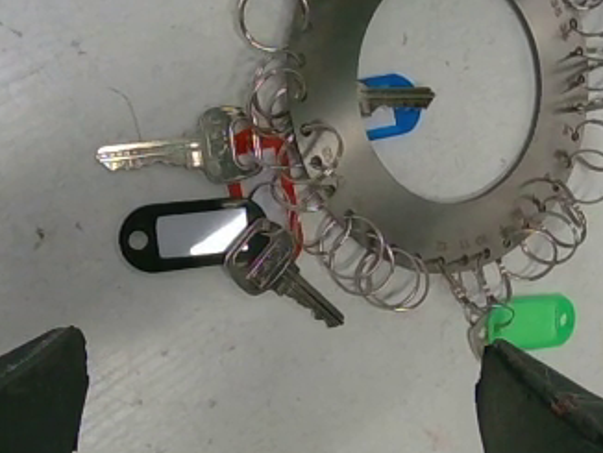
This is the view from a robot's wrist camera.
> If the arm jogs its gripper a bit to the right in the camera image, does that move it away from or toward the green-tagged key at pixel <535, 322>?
Toward
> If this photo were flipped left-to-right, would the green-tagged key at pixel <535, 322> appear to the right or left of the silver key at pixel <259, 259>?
Left
